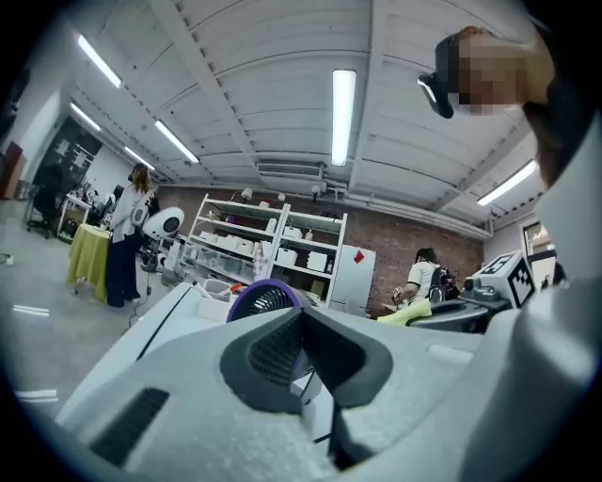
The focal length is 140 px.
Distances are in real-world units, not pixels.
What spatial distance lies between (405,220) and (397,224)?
0.787 ft

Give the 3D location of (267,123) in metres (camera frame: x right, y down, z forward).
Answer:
(-0.526, -1.769, 1.837)

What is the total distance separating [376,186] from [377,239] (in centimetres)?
107.4

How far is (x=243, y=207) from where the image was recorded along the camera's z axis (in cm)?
262.0

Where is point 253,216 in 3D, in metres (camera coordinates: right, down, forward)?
(-1.067, -0.446, 3.053)

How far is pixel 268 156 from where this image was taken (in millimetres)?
2603

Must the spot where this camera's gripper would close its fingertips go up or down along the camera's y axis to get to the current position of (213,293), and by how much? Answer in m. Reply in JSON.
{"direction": "down", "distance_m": 0.139}

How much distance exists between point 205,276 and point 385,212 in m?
3.723

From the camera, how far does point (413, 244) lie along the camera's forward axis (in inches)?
98.03

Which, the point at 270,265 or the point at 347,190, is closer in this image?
the point at 270,265

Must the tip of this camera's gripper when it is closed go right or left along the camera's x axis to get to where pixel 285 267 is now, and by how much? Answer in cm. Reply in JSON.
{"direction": "left", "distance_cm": 31.3}

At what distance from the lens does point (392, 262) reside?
247.8 cm

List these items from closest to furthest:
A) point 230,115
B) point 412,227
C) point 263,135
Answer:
point 230,115, point 263,135, point 412,227

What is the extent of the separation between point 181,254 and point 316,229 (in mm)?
3020

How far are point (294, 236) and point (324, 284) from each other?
90.9 centimetres

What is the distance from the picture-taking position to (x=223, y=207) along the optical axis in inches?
114.88

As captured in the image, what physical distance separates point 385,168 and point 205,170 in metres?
4.536

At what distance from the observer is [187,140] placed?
231.9 centimetres

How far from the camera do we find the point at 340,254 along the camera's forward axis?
2.042m

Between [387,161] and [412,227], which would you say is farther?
[412,227]

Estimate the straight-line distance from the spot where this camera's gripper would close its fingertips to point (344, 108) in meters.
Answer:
1.697

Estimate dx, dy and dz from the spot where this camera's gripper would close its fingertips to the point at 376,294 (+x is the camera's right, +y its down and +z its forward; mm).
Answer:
(1403, 1020, 2258)

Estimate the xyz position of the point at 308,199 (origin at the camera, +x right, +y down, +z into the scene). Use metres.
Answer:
(0.149, -0.846, 3.095)

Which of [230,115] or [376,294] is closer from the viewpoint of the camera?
[230,115]

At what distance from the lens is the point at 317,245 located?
7.027 feet

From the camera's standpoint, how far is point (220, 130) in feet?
6.750

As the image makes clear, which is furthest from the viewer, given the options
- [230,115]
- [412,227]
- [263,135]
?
[412,227]
